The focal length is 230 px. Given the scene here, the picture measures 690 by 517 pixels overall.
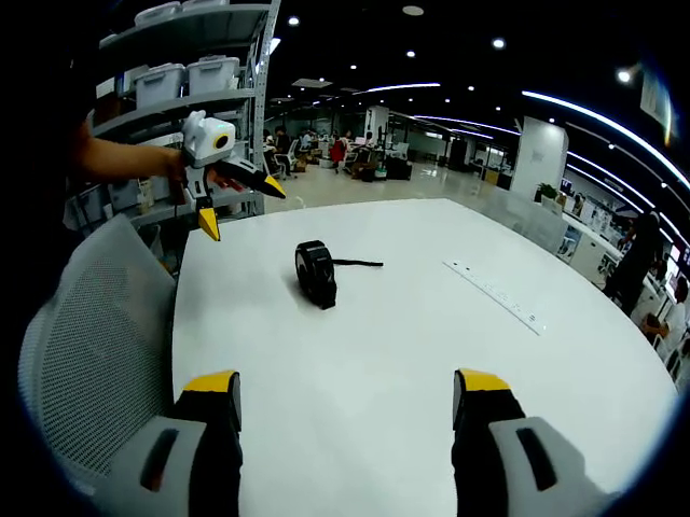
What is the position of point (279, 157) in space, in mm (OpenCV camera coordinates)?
(-1386, -2186, 4100)

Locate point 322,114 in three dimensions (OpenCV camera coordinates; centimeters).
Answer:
(-72.0, -427.6, 540.4)

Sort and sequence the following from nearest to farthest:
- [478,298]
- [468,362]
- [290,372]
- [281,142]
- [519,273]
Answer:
[290,372]
[468,362]
[478,298]
[519,273]
[281,142]

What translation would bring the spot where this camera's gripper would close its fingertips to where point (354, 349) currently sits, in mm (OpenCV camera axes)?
(4, 53, 172)

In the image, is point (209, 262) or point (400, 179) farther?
point (400, 179)

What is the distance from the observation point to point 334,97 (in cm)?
514.6

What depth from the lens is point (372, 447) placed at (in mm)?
182

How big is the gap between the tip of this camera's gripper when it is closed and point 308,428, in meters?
0.141

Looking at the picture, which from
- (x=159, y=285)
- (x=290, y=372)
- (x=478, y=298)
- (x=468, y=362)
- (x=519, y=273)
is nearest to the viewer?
(x=290, y=372)

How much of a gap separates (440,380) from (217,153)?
45.4 cm

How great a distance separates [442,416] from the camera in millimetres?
212

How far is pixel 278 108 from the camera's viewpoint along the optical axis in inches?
197.56

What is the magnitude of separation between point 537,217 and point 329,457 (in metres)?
1.123

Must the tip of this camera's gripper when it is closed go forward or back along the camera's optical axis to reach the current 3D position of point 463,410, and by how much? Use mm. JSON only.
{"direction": "back", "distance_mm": 54}

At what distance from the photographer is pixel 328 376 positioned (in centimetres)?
25.8

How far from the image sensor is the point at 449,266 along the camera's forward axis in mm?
507

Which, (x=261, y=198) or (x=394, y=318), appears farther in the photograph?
(x=261, y=198)

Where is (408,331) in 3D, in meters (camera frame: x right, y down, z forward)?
(0.091, 0.100, 0.331)

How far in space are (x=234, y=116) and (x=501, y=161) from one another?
580.6cm

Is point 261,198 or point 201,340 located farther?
point 261,198

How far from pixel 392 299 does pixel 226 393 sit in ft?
1.113

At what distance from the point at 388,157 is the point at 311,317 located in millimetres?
5226

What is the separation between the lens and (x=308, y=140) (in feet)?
16.629

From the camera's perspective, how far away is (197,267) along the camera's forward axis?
1.379 ft

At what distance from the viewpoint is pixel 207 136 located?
231mm

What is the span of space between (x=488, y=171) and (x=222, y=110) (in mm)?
5795

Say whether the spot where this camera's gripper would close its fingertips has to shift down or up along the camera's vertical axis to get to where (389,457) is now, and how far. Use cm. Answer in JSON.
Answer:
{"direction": "down", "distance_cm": 13.7}
